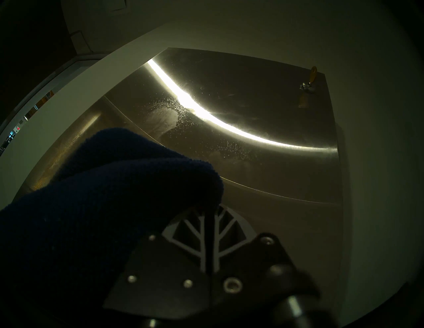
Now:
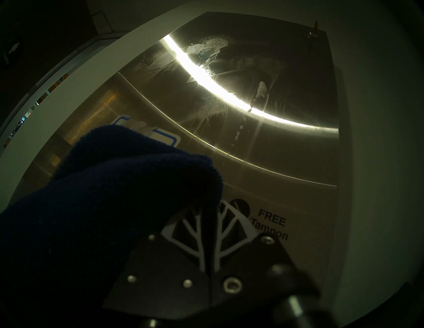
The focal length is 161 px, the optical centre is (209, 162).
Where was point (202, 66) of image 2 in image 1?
hidden
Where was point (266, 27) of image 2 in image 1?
[240, 76]
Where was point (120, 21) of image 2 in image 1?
[99, 42]
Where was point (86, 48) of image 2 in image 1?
[65, 69]
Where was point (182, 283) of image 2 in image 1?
on the gripper
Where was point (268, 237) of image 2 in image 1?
on the gripper
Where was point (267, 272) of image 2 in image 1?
on the gripper
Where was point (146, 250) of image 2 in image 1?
on the gripper
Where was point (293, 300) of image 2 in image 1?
on the gripper
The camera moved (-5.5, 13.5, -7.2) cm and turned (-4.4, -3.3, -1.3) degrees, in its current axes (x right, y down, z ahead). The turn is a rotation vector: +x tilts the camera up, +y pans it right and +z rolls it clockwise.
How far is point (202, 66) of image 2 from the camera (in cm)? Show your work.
Same point in image 1: hidden, so can't triangulate
Depth by eye: about 21.1 cm
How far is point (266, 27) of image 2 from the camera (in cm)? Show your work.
Same point in image 1: (240, 76)
Lens distortion: too large to triangulate
Depth by eye: about 28.4 cm
